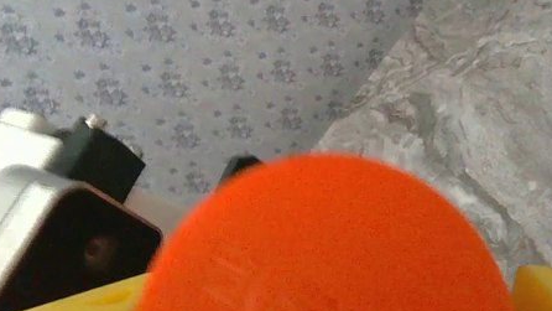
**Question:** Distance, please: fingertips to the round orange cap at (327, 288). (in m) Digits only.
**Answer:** 0.034

